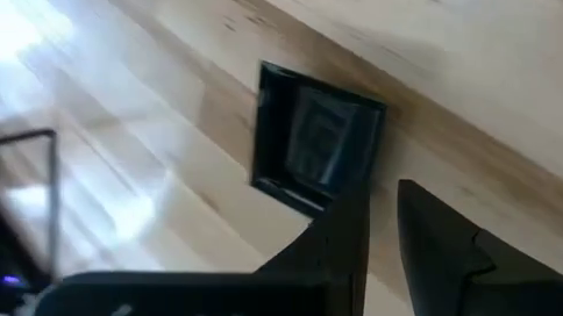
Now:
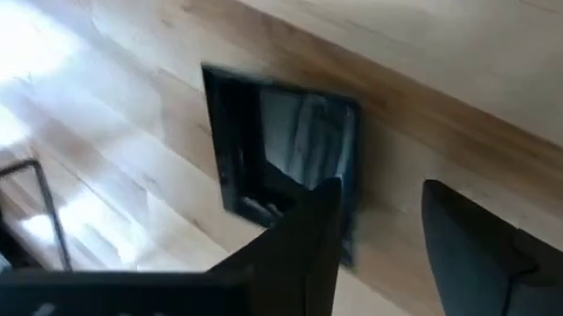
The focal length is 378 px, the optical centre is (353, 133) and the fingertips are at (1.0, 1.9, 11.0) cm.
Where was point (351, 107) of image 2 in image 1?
[379, 111]
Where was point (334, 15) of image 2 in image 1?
[372, 41]
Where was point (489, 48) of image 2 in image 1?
[485, 80]
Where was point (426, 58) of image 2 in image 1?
[438, 82]
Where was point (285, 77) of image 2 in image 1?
[324, 82]
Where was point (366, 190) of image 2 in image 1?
[374, 179]
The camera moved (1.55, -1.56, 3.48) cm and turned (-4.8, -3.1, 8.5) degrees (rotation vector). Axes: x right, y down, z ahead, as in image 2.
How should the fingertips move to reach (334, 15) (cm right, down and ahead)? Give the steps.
Match in image 1: (372, 41)
Lens distortion: small
Without the rotation = (372, 41) rotated by (4.8, 3.1, -8.5) degrees = (377, 3)
Parallax in x = 377 − 334 = 43 px
Pixels from centre = 377 − 353 = 24 px
Depth = (focal length × move right − pixels from centre × move ahead) ÷ parallax = (378 × 1.55 − 24 × 3.48) ÷ 43 = (585.9 − 83.52) ÷ 43 = 502.38 ÷ 43 = 11.7 cm
Right of the camera = (x − centre x) × depth ÷ focal length = (334 − 353) × 11.7 ÷ 378 = -0.6 cm
Down from the camera = (y − centre y) × depth ÷ focal length = (15 − 133) × 11.7 ÷ 378 = -3.7 cm
From the fingertips = (right, down, depth) − fingertips = (-0.6, -3.7, 11.7) − (1.0, 1.9, 11.0) = (-1.6, -5.6, 0.7) cm
Would the fingertips close on that exact spot? no
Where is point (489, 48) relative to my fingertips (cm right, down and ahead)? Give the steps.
Match in image 1: (485, 80)
Lens distortion: small
Without the rotation = (485, 80) rotated by (4.8, 3.1, -8.5) degrees = (499, 25)
Parallax in y = 25 − 48 = -23 px
Pixels from centre = 25 − 133 = -108 px
Depth = (focal length × move down − pixels from centre × move ahead) ÷ parallax = (378 × (-1.56) − (-108) × 3.48) ÷ (-23) = (-589.68 − (-375.84)) ÷ (-23) = -213.84 ÷ (-23) = 9.3 cm
Right of the camera = (x − centre x) × depth ÷ focal length = (489 − 353) × 9.3 ÷ 378 = 3.3 cm
Down from the camera = (y − centre y) × depth ÷ focal length = (48 − 133) × 9.3 ÷ 378 = -2.1 cm
From the fingertips = (right, down, depth) − fingertips = (3.3, -2.1, 9.3) − (1.0, 1.9, 11.0) = (2.3, -4.0, -1.7) cm
Would the fingertips close on that exact spot? no
